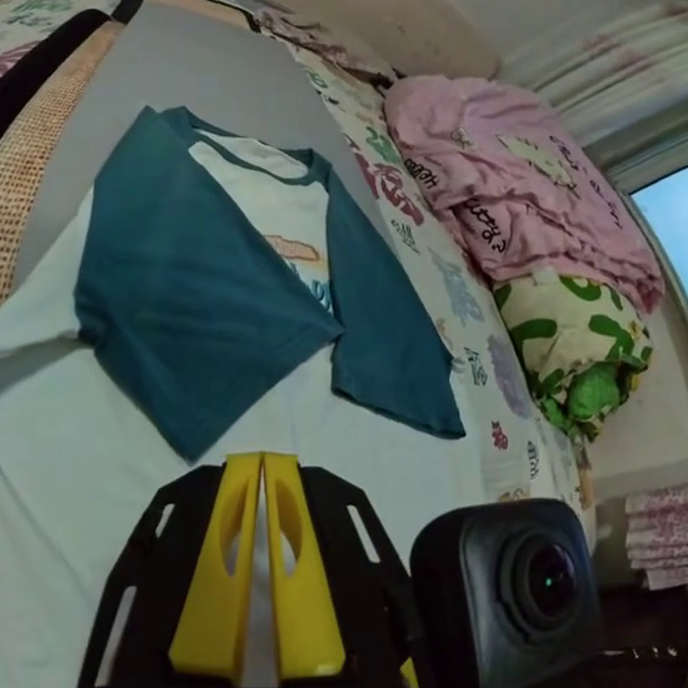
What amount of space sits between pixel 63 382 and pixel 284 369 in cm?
15.4

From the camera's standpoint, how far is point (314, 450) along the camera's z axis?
25.0 cm

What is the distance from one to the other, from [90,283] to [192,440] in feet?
0.40

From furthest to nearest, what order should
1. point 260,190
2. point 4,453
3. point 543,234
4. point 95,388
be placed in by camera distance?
point 543,234
point 260,190
point 95,388
point 4,453

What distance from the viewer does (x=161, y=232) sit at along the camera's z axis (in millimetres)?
247

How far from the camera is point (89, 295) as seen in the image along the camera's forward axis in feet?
0.60

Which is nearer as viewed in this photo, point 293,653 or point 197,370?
point 293,653

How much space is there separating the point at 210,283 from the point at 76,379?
123 millimetres

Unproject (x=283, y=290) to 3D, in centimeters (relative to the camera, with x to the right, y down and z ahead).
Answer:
(-5.0, -4.6, 29.9)

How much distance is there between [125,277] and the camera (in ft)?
0.68

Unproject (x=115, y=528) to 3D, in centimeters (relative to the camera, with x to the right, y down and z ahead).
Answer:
(-12.0, 9.3, 13.9)

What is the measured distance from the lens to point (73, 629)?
0.10 meters

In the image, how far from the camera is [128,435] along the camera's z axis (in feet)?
0.55

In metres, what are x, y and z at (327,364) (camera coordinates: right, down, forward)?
(-0.014, 0.017, 0.299)

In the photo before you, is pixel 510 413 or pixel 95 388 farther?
pixel 510 413

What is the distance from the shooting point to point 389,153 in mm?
788

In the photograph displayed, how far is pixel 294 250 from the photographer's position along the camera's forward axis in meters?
0.34

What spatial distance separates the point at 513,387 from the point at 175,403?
61.4 centimetres

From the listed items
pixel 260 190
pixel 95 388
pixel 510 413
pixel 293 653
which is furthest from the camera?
pixel 510 413

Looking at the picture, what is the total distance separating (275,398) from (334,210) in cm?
27.1

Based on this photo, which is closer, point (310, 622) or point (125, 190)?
point (310, 622)

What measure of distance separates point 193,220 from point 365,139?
0.60m

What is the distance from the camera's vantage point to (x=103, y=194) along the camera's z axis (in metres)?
0.23
